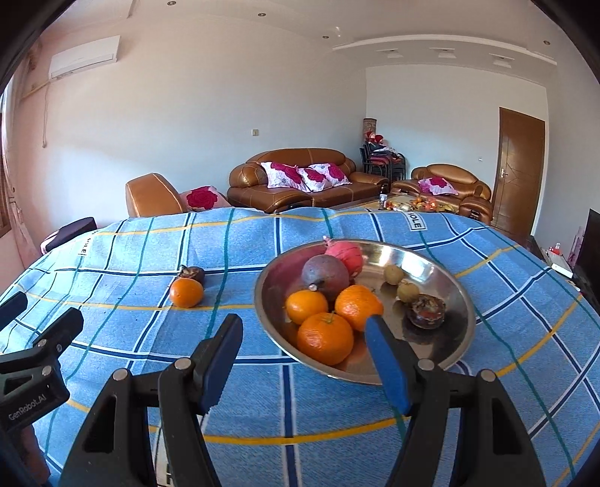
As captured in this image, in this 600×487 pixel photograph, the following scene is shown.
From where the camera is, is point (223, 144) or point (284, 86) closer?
point (223, 144)

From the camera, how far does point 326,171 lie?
110.93 inches

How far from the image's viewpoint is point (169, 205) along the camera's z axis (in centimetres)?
109.5

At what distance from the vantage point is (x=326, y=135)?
3327 millimetres

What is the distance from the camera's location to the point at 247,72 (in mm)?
2110

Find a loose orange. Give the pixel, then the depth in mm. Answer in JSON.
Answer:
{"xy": [186, 292], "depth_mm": 239}

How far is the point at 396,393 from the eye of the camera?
0.221 feet

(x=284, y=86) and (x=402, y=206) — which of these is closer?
(x=402, y=206)

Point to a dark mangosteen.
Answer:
(193, 274)

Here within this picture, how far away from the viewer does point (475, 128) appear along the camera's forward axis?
253.5 centimetres

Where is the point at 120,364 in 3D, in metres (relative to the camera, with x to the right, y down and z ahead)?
(-0.184, 0.108, 0.159)

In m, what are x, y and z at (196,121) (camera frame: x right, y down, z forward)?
(-1.161, -1.493, 2.001)

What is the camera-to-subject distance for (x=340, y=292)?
23.7 cm

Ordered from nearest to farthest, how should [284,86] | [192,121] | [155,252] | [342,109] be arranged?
[155,252] → [192,121] → [284,86] → [342,109]

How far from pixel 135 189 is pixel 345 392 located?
146.9 cm

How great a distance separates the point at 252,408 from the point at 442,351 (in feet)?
0.581

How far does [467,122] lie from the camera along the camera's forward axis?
2.587 metres

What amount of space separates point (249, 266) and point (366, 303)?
7.32 inches

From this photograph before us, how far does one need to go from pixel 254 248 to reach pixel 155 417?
0.847 ft

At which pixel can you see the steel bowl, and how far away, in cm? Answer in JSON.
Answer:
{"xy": [450, 277], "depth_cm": 24.1}
